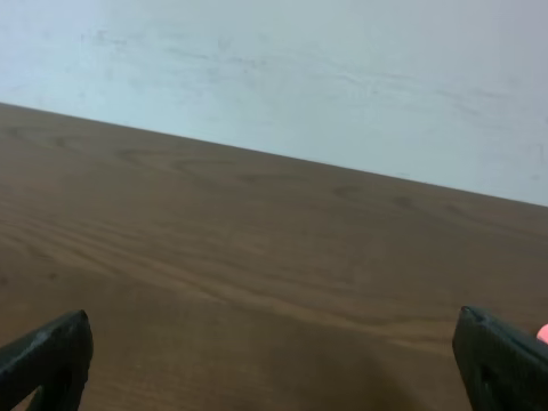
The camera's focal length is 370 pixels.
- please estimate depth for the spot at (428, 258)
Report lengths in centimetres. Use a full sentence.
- Looking through the camera, the spot at (428, 258) is about 42 cm away.
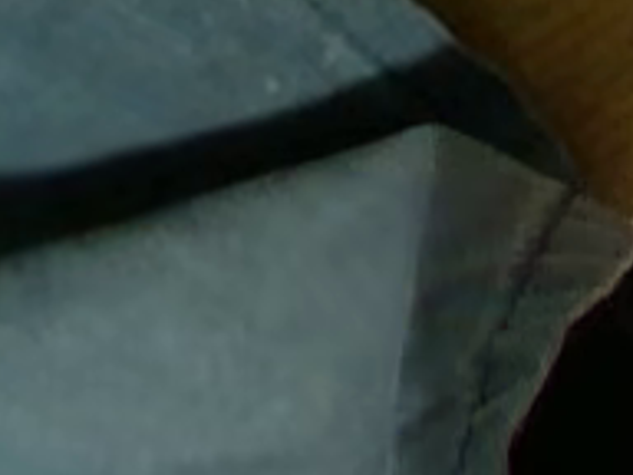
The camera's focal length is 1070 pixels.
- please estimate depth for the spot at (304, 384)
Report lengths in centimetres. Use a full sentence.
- Looking through the camera, the spot at (304, 384) is about 18 cm away.
